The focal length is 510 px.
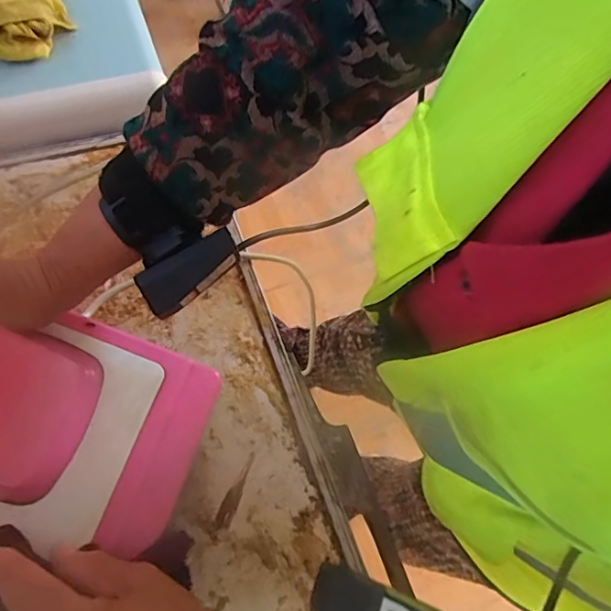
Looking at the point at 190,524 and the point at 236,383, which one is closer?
the point at 190,524

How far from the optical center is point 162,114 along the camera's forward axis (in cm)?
29.3

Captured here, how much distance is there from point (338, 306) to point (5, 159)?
1005mm

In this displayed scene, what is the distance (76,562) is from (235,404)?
16.6 centimetres

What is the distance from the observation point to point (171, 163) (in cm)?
29.3

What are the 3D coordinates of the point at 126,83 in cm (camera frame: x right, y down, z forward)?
(-17.2, -21.3, 47.2)

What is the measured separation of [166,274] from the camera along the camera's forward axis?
0.326 metres

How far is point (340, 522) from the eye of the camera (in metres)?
0.387

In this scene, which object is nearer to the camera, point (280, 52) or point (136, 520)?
point (280, 52)

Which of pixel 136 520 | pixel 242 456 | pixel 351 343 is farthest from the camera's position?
pixel 351 343

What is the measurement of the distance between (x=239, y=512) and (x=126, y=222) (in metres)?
0.224

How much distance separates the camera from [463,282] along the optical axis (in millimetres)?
242

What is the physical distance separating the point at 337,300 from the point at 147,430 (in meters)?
1.056

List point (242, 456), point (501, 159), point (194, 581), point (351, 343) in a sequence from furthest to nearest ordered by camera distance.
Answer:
point (351, 343)
point (242, 456)
point (194, 581)
point (501, 159)

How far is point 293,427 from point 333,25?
28.0 centimetres

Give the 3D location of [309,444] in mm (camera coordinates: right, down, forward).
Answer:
(1, 108, 406)

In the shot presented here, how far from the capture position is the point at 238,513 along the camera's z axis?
0.374m

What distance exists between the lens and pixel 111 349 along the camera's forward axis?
13.70 inches

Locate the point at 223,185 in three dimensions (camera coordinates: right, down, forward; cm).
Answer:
(-5.1, -7.3, 31.0)

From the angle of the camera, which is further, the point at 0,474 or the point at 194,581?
the point at 194,581

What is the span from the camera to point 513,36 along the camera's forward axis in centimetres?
19.8

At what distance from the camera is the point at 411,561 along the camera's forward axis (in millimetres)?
703

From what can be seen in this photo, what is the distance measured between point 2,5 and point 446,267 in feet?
1.502
